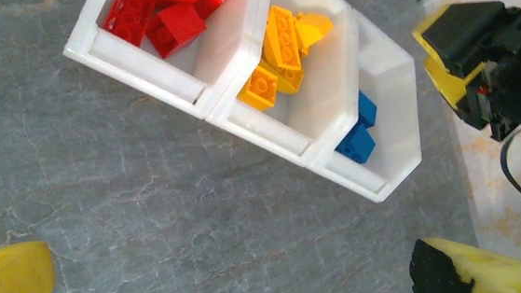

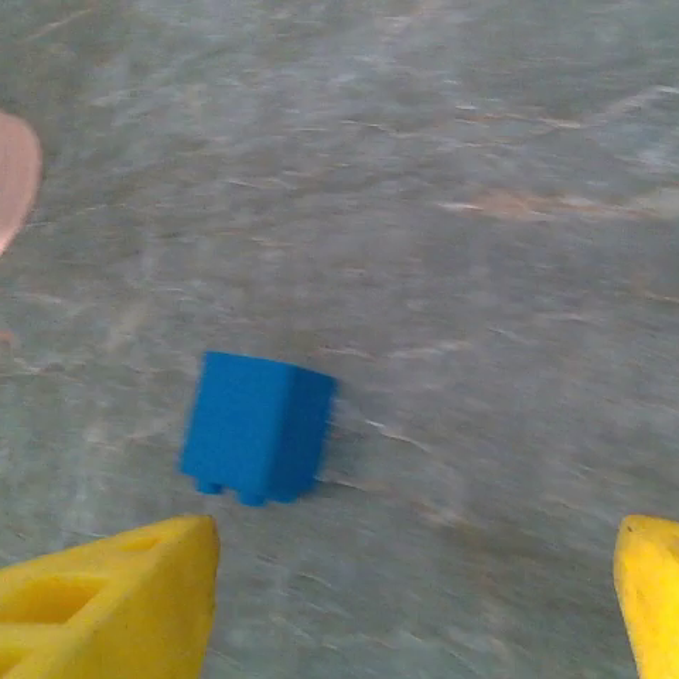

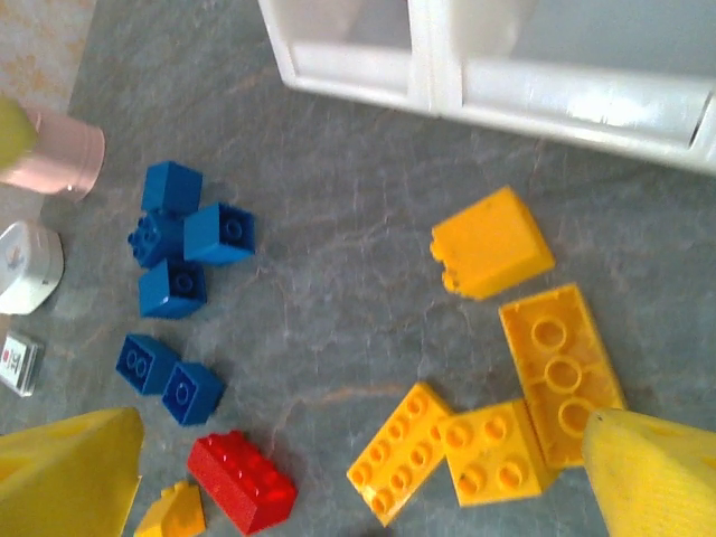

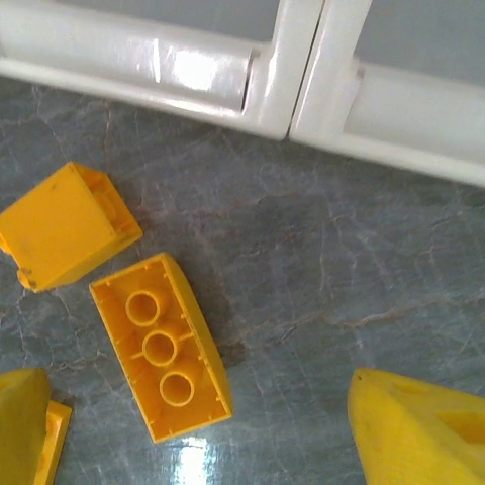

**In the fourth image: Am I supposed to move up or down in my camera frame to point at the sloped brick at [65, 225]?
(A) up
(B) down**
A

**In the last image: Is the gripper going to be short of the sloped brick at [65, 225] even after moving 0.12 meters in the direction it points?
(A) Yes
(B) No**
B

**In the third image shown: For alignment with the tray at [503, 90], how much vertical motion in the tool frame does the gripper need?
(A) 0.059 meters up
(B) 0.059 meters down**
A

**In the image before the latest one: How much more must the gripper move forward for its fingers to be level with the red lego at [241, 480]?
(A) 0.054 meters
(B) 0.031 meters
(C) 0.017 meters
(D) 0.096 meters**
D

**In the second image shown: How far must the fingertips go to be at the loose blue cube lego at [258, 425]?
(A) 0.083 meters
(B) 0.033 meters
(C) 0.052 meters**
A

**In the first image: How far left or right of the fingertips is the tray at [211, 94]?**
0.015 meters left

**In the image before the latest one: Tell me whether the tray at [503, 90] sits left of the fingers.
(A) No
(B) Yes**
A

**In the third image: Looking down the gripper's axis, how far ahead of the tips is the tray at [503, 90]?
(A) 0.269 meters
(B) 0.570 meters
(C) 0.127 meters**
C

